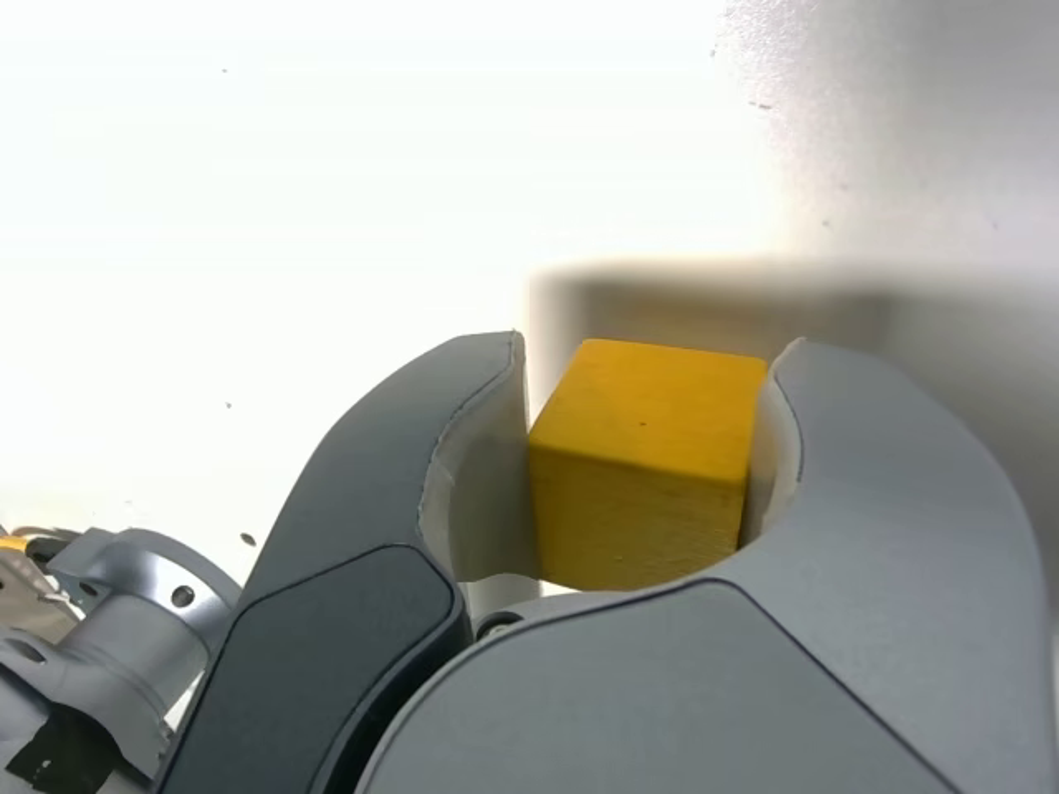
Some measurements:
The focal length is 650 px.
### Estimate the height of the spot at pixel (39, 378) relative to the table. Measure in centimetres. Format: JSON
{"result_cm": 0.0}

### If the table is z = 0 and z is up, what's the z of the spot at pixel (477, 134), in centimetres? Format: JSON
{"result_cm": 0.0}

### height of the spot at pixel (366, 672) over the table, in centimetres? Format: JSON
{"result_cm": 11.5}

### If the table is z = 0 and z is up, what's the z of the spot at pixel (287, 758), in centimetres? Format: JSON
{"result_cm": 12.5}

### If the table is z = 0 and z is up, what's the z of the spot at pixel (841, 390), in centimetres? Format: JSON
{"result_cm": 6.1}

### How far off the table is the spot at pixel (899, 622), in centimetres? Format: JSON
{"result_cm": 9.8}

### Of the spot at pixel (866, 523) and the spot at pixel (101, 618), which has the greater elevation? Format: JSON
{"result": "spot at pixel (866, 523)"}

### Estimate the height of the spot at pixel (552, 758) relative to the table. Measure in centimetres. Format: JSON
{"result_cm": 11.9}

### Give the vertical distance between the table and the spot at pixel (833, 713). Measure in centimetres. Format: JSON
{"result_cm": 10.8}

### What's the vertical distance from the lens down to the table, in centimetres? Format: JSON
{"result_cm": 14.1}

